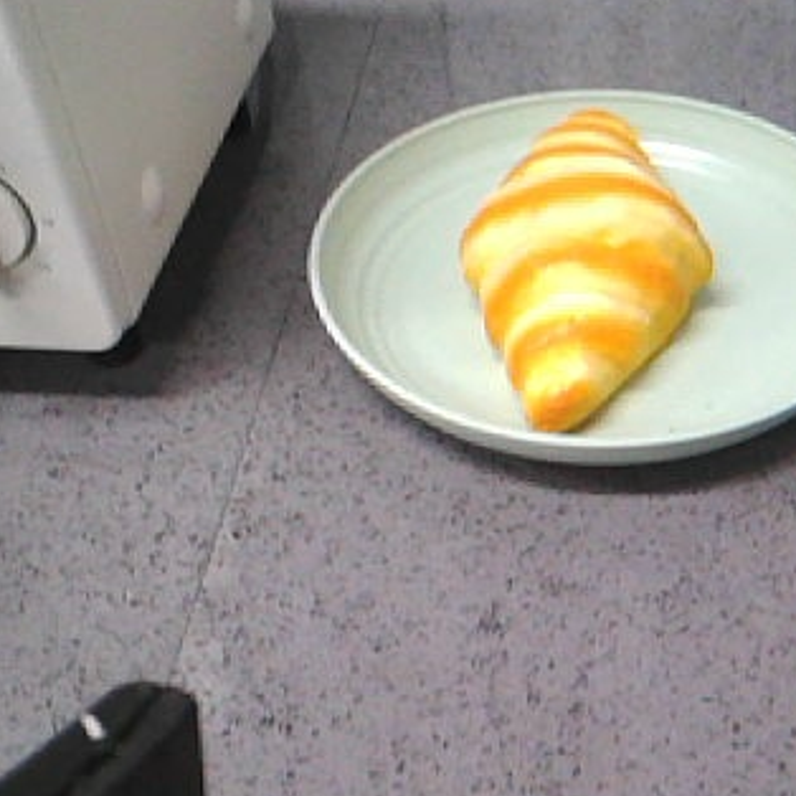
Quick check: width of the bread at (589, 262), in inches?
I'd put it at 2.9 inches.
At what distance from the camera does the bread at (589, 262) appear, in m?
Looks like 0.391 metres.
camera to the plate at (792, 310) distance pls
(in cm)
That's 43.0 centimetres.
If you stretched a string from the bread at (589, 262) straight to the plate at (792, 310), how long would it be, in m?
Somewhere around 0.082 metres.
